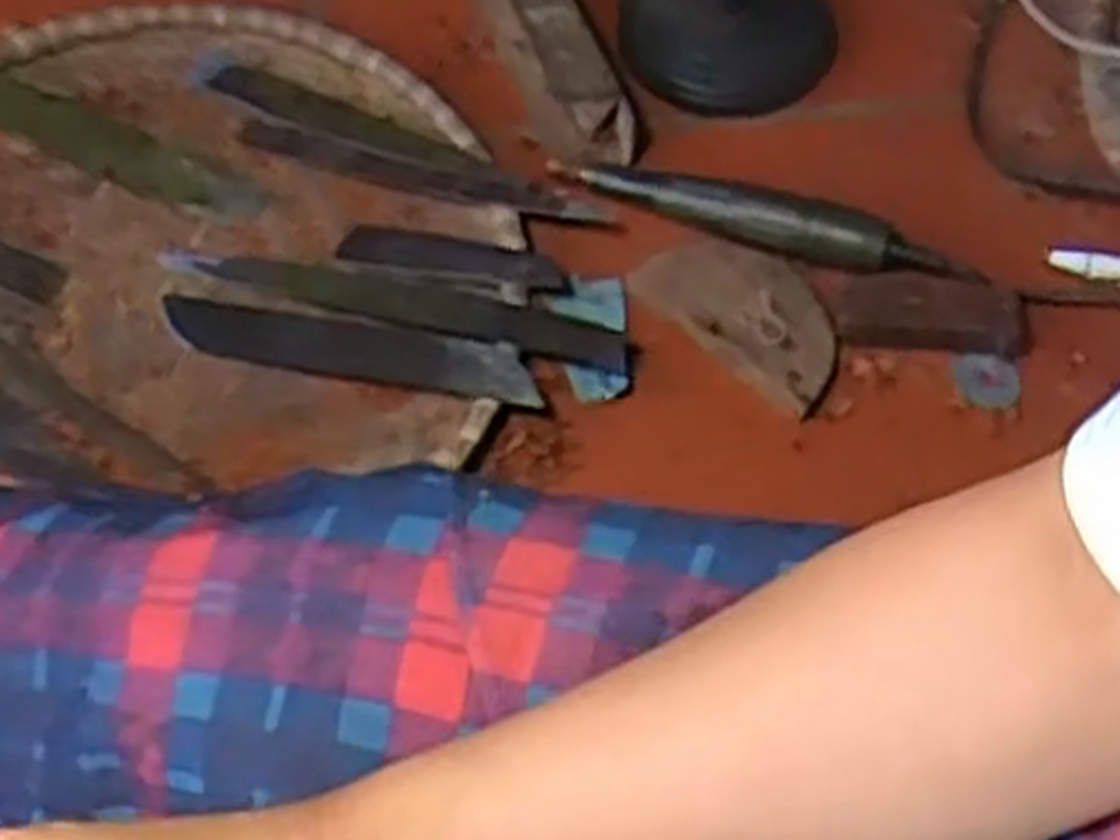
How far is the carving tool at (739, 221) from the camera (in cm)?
73.6
